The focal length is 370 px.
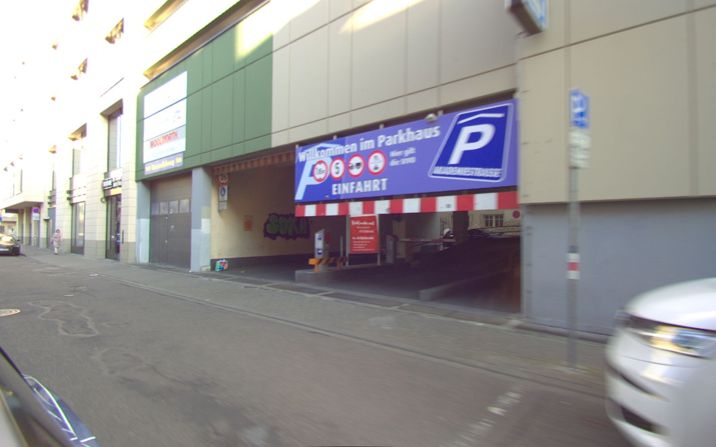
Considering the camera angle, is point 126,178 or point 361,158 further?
point 126,178

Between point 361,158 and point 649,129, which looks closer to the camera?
point 649,129

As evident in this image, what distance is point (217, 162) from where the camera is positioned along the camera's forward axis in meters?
13.5

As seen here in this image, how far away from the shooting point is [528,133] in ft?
20.4

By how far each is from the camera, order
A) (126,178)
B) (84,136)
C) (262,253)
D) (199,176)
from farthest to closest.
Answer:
(84,136)
(126,178)
(262,253)
(199,176)

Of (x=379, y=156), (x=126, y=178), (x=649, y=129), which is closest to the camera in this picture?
(x=649, y=129)

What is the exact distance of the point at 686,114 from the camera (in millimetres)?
4908

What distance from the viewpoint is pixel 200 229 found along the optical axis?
14044 mm

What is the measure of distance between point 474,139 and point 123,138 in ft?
60.4

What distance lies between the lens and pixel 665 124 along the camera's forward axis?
5.07m

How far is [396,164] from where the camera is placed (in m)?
8.12

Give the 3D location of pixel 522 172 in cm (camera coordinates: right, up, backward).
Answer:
(286, 82, -625)

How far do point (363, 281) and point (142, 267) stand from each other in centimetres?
1071

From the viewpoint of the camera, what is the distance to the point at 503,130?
21.8 ft

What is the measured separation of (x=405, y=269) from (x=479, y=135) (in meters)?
7.81

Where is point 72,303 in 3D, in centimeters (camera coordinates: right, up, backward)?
(-630, -177, -838)

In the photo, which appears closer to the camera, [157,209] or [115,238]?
[157,209]

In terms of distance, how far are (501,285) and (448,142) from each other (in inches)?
209

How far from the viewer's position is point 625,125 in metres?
5.33

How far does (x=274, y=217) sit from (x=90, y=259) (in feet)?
44.0

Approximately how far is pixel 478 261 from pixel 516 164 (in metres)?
9.23

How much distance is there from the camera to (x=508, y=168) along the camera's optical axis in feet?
21.5

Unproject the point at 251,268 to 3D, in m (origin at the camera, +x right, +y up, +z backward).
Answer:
(-4.18, -1.87, -15.40)
